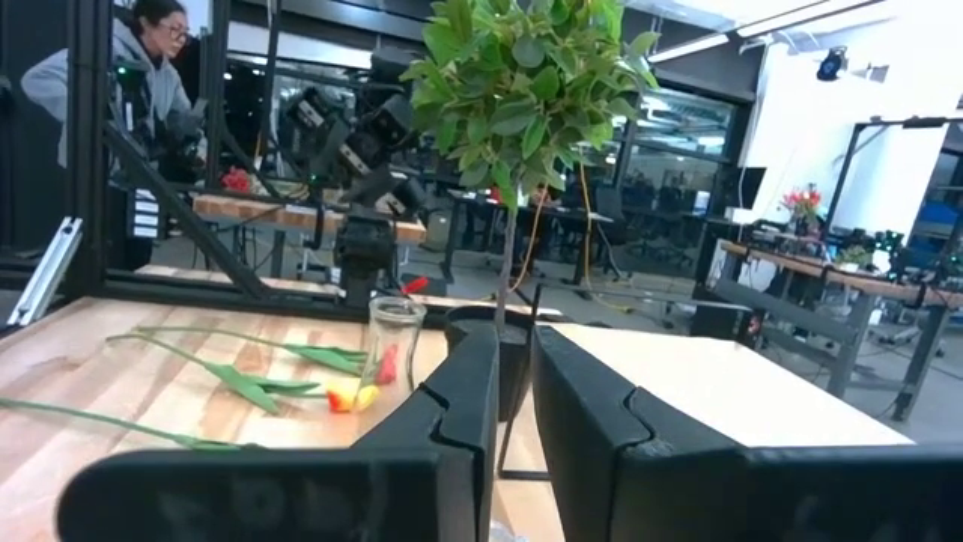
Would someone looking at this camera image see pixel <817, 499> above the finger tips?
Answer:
No.
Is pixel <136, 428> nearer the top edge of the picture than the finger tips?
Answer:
No.
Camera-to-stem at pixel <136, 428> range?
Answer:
Approx. 41.3 centimetres.
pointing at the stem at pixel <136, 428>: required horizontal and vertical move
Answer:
30.3 centimetres to the left and 21.7 centimetres down.
